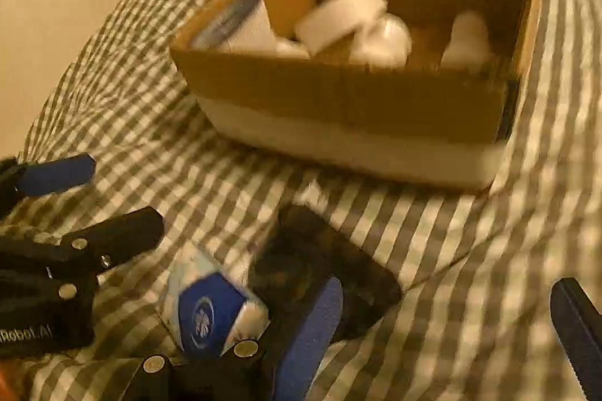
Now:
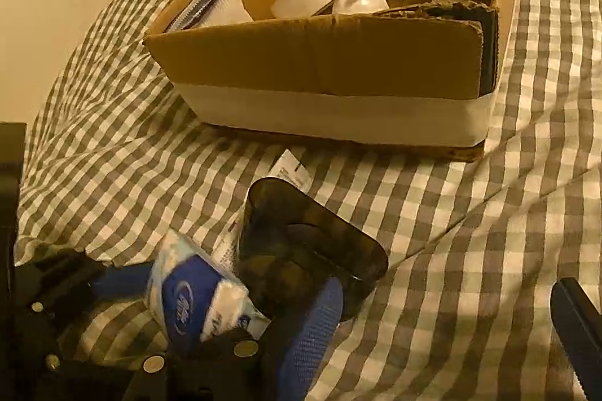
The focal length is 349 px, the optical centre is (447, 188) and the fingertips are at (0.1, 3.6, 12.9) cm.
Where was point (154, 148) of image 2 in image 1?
[169, 153]
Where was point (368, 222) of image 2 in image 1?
[379, 250]
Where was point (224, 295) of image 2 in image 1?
[247, 316]
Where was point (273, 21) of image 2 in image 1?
[304, 54]
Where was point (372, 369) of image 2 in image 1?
[379, 388]
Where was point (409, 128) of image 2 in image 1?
[424, 164]
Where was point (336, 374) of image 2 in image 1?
[344, 389]
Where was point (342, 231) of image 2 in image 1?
[354, 256]
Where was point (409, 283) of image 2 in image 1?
[415, 311]
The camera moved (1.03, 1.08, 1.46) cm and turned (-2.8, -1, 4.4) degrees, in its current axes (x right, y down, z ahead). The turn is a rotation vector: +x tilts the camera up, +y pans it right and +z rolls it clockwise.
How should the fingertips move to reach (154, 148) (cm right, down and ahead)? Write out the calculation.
Match in image 1: (169, 153)
Lens distortion: too large to triangulate
Depth by eye ≈ 20.7 cm
Right of the camera ≈ -23.7 cm
Down from the camera ≈ -3.2 cm
Offset = (right, down, depth) − fingertips = (-23.7, -3.2, 20.7) − (0.1, 3.6, 12.9) = (-23.8, -6.8, 7.8) cm
Is that point where the fingertips would close? no
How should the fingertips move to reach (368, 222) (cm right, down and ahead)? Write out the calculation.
Match in image 1: (379, 250)
Lens distortion: small
Corrected for the turn = (379, 250) rotated by (2.8, 1, -4.4) degrees = (390, 237)
Disparity in x = 390 − 368 = 22 px
Pixels from centre = 390 − 447 = -57 px
Depth = (focal length × move right − pixels from centre × move ahead) ÷ disparity = (349 × 1.03 − (-57) × 1.46) ÷ 22 = (359.47 − (-83.22)) ÷ 22 = 442.69 ÷ 22 = 20.1 cm
Right of the camera = (x − centre x) × depth ÷ focal length = (368 − 447) × 20.1 ÷ 349 = -4.5 cm
Down from the camera = (y − centre y) × depth ÷ focal length = (222 − 188) × 20.1 ÷ 349 = 2.0 cm
Offset = (right, down, depth) − fingertips = (-4.5, 2.0, 20.1) − (0.1, 3.6, 12.9) = (-4.6, -1.6, 7.2) cm
Is that point where the fingertips would close? no
